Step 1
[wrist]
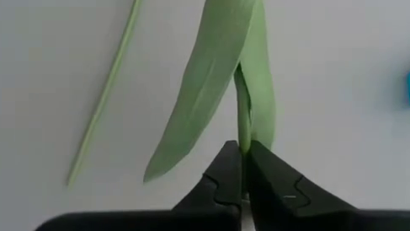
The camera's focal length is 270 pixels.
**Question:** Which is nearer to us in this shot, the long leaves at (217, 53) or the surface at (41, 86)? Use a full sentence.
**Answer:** Looking at the long leaves at (217, 53) and the surface at (41, 86), what sits nearer the lens is the long leaves at (217, 53).

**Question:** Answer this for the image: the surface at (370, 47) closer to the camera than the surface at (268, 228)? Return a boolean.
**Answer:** false

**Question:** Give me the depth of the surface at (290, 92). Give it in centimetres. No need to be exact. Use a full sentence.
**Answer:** From the lens, the surface at (290, 92) is about 25 cm away.

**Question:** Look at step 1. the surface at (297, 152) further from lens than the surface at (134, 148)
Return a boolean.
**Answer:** true

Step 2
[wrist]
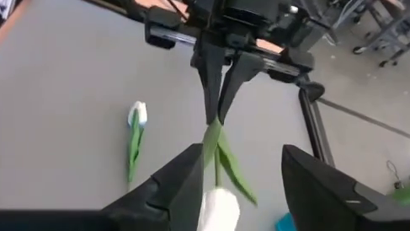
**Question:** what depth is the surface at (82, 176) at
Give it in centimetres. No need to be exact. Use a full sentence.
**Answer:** The camera is separated from the surface at (82, 176) by 42 cm.

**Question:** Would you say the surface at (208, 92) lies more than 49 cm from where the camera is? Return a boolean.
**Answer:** false

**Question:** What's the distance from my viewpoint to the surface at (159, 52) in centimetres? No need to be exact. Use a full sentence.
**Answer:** The camera's distance to the surface at (159, 52) comes out to 63 cm.

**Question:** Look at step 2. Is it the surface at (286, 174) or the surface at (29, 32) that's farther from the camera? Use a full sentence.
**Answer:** Looking at the surface at (286, 174) and the surface at (29, 32), the one further back is the surface at (29, 32).

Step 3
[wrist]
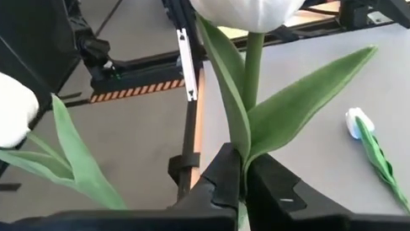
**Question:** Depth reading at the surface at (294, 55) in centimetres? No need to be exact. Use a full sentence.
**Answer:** Measured from the camera, the surface at (294, 55) is 55 cm away.

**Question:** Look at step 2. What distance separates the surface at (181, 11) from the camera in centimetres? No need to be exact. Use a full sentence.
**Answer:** The z-distance from the camera to the surface at (181, 11) is 75 cm.

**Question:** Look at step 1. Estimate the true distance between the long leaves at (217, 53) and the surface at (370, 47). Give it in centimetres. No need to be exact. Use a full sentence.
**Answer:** The Euclidean distance from the long leaves at (217, 53) to the surface at (370, 47) measures 25 cm.

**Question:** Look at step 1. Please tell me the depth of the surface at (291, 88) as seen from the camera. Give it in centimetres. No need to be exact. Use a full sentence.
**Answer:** Along the camera's viewing axis, the surface at (291, 88) is 25 cm out.

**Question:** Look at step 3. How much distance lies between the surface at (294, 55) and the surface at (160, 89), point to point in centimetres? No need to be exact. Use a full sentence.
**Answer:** distance from the surface at (294, 55) to the surface at (160, 89) is roughly 150 cm

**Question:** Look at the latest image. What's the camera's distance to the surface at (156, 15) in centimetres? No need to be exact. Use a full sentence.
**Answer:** The distance from the camera to the surface at (156, 15) is 291 cm.

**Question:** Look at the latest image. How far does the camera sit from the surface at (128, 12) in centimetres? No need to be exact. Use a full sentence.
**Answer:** The photo places the surface at (128, 12) at a depth of 320 cm.

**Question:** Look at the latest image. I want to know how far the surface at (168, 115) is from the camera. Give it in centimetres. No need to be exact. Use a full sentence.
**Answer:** The range from the camera to the surface at (168, 115) is 180 cm.

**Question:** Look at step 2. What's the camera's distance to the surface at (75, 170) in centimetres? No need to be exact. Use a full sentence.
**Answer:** The camera sees the surface at (75, 170) at a depth of 42 cm.

